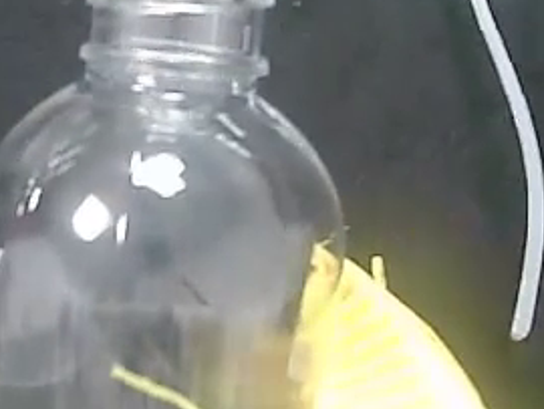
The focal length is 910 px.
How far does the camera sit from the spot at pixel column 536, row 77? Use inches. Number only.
9.2
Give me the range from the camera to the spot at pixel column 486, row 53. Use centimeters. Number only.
23.7
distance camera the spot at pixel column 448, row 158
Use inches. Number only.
8.9
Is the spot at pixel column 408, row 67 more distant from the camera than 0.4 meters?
No
